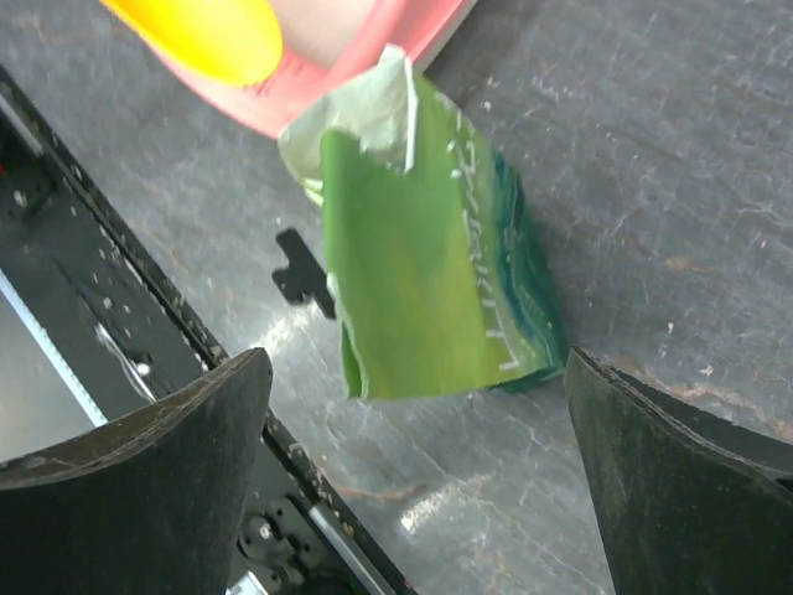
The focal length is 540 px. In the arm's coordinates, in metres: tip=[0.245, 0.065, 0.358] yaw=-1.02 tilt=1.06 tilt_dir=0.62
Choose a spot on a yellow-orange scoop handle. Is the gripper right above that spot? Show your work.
Yellow-orange scoop handle: at (216, 36)
Going straight down, the gripper lands at: (446, 372)
Gap right in the image: about -0.103 m
Gap up in the image: about 0.156 m
Image right, in the arm's axes = (cos(yaw), sin(yaw)) = (cos(-1.02), sin(-1.02)) = (0.523, -0.852)
Image up, in the arm's axes = (-sin(yaw), cos(yaw)) = (0.852, 0.523)
Move = gap right * image right + gap up * image up = -0.103 * (0.523, -0.852) + 0.156 * (0.852, 0.523) = (0.079, 0.169) m
Target = tip + move = (0.245, 0.065) + (0.079, 0.169) = (0.324, 0.234) m
Length of the move = sqrt(0.079^2 + 0.169^2) = 0.187 m
Lined up (within 0.02 m)? 0.187 >= 0.02, so no
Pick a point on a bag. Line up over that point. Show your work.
Bag: at (439, 275)
Going straight down, the gripper lands at: (446, 372)
Gap right in the image: about -0.003 m
Gap up in the image: about 0.048 m
Image right, in the arm's axes = (cos(yaw), sin(yaw)) = (cos(-1.02), sin(-1.02)) = (0.523, -0.852)
Image up, in the arm's axes = (-sin(yaw), cos(yaw)) = (0.852, 0.523)
Move = gap right * image right + gap up * image up = -0.003 * (0.523, -0.852) + 0.048 * (0.852, 0.523) = (0.039, 0.028) m
Target = tip + move = (0.245, 0.065) + (0.039, 0.028) = (0.284, 0.093) m
Length of the move = sqrt(0.039^2 + 0.028^2) = 0.048 m
Already lined up (within 0.02 m)? 0.048 >= 0.02, so no
